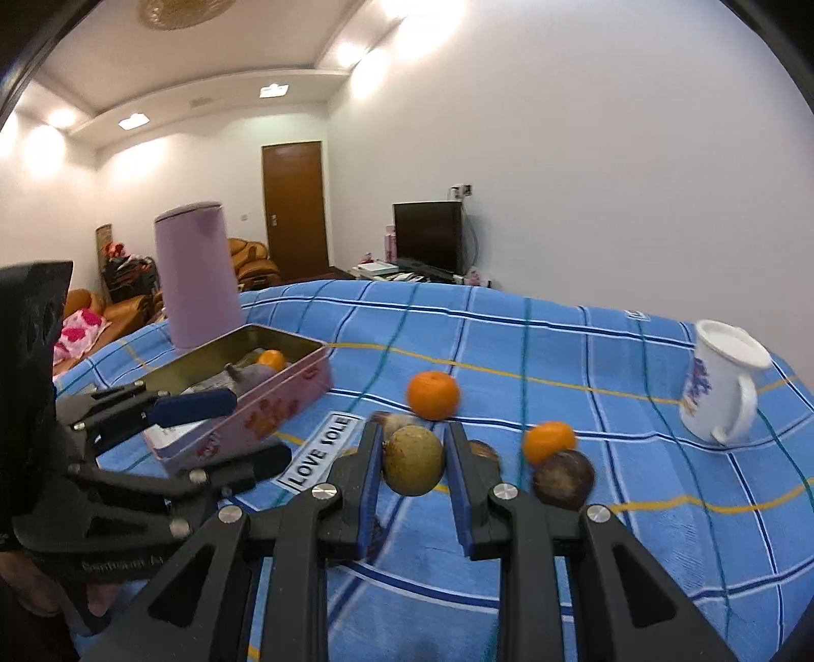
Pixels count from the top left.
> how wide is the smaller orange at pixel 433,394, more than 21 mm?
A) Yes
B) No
A
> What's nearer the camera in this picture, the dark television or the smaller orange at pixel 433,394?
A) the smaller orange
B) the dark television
A
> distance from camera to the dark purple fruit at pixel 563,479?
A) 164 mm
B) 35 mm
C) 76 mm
A
